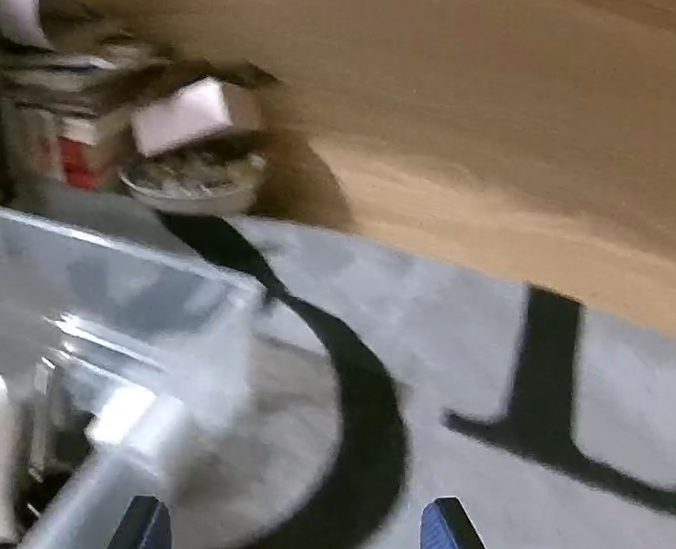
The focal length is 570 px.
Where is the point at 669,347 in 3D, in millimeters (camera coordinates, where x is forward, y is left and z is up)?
(332, -222, -39)

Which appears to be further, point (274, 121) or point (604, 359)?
point (274, 121)

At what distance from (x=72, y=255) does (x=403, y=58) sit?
259mm

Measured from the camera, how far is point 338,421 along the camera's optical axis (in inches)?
10.70

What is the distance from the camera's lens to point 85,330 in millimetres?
284

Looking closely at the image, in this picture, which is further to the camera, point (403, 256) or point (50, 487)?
point (403, 256)

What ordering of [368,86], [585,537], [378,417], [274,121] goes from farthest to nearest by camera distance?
[274,121] > [368,86] > [378,417] > [585,537]

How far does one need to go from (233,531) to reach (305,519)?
3.2cm

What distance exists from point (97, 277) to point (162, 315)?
0.130 feet

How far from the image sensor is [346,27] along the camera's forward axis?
0.384m

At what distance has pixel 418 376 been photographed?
0.304m

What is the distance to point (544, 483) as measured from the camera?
25.2 cm

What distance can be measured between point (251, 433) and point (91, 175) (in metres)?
0.237

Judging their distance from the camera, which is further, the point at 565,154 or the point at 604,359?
the point at 565,154

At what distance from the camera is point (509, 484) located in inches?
9.85

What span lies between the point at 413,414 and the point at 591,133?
23.7cm

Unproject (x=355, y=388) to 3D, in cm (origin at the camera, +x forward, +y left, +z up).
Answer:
(29.2, -0.9, -5.9)

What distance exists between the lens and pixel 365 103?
40.9cm

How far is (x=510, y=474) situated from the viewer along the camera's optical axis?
25.5 cm

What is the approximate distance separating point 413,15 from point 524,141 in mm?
116

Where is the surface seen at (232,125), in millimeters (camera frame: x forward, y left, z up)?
(379, 70, 104)

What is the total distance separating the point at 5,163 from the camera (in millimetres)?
355

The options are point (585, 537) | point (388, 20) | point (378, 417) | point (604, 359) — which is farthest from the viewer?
point (388, 20)
